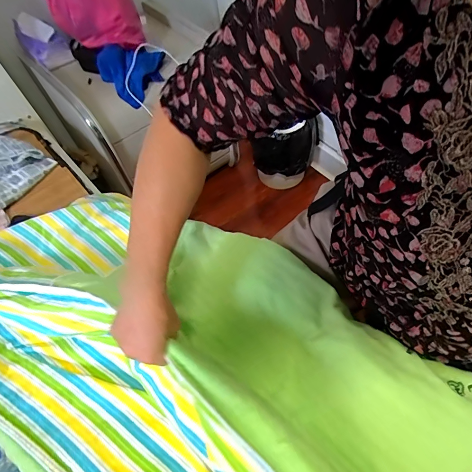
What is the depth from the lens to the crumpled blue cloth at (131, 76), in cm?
91.8
